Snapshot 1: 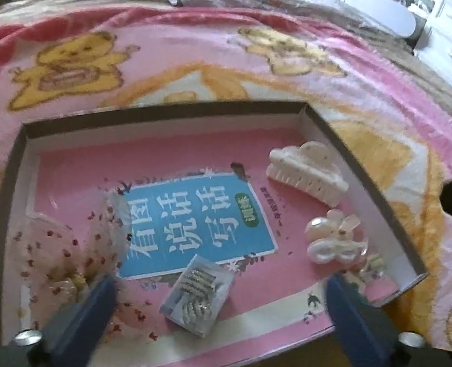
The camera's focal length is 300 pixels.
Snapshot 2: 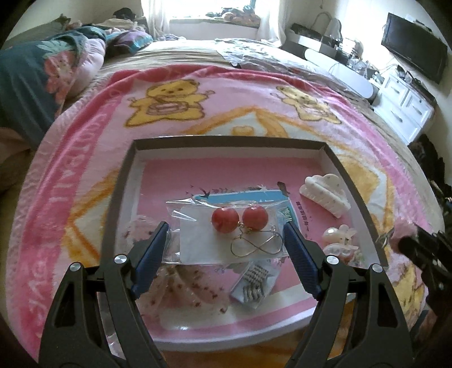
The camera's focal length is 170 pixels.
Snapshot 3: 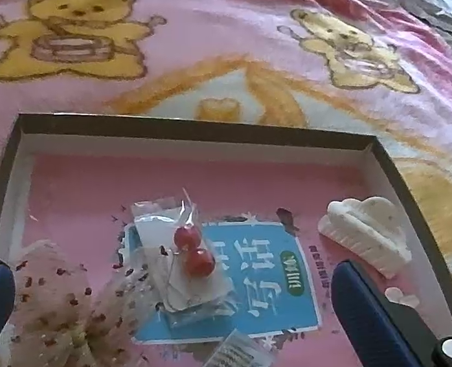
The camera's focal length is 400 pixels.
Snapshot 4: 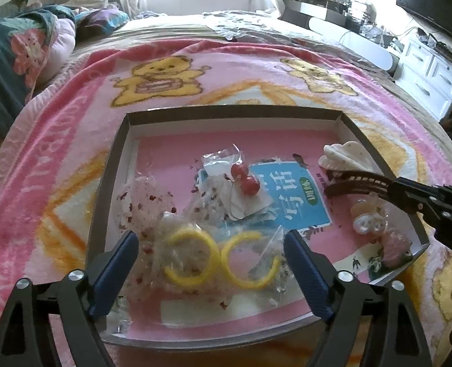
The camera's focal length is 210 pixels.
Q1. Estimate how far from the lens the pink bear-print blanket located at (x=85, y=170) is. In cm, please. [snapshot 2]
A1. approx. 21.0 cm

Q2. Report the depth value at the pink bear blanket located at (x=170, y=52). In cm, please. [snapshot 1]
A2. approx. 42.7 cm

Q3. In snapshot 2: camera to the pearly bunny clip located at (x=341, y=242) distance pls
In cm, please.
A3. approx. 15.7 cm

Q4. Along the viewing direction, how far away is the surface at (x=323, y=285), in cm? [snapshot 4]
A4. approx. 6.9 cm

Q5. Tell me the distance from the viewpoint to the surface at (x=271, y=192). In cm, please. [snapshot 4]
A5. approx. 19.9 cm

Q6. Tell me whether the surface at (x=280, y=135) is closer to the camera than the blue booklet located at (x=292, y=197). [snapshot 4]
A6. no

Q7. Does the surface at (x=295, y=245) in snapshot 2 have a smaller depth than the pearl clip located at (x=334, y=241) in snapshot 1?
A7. yes

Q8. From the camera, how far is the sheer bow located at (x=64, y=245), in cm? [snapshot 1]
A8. approx. 16.1 cm

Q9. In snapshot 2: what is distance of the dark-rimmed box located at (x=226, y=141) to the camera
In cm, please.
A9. approx. 23.2 cm

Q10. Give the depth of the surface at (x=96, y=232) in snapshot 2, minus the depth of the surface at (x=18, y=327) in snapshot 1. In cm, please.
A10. 2.2 cm

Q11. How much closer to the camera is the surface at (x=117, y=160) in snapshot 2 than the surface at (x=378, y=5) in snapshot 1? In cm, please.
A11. 118.1 cm

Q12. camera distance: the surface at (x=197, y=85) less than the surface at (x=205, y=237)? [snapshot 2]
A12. no

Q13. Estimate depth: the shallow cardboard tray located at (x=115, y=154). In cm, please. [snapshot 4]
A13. approx. 17.8 cm

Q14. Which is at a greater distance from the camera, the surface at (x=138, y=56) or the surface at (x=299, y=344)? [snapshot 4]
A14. the surface at (x=138, y=56)

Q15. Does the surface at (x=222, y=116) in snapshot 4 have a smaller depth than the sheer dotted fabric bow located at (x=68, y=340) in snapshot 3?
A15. no

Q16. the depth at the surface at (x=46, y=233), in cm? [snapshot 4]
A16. approx. 15.0 cm

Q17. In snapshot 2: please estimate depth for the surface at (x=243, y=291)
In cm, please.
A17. approx. 12.3 cm

